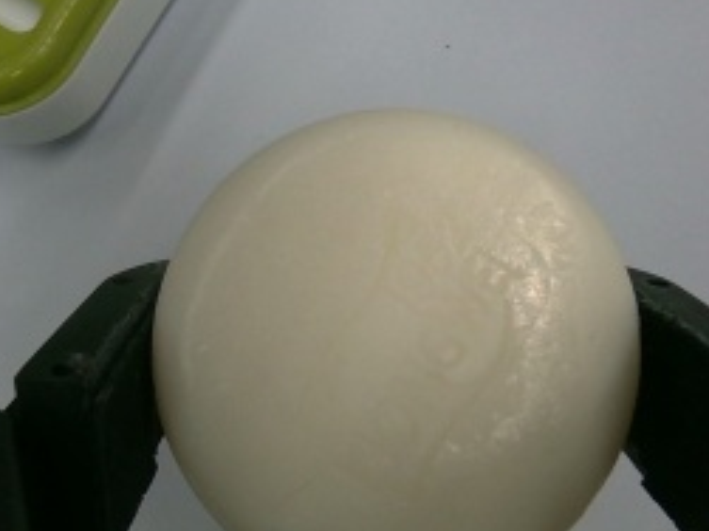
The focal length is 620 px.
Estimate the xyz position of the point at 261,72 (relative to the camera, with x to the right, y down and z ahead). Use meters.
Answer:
(-0.025, -0.052, 0.163)

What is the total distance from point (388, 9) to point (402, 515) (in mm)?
138

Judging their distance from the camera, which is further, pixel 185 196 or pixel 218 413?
pixel 185 196

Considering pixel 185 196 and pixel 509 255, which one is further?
pixel 185 196

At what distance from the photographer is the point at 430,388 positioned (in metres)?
0.07

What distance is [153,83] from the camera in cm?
16.0

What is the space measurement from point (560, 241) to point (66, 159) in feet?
0.42

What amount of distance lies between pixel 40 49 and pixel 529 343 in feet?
0.37

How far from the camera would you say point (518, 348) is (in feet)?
0.24

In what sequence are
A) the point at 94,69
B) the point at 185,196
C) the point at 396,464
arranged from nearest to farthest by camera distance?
the point at 396,464 → the point at 94,69 → the point at 185,196

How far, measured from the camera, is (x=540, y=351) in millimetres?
74

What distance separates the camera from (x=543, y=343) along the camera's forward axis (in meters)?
0.07

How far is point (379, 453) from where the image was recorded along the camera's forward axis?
0.07m

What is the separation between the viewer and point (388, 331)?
0.07 m

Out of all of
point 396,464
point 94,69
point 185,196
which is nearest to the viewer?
point 396,464

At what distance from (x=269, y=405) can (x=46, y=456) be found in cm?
2.5

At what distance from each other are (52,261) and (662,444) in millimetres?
139

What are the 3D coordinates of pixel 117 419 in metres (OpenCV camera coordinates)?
(-0.028, 0.018, 0.070)

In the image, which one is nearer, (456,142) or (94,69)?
(456,142)

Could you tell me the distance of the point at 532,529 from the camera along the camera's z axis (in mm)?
74

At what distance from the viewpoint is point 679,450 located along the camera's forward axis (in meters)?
0.08

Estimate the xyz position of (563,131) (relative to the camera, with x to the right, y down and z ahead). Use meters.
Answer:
(0.055, -0.036, 0.165)
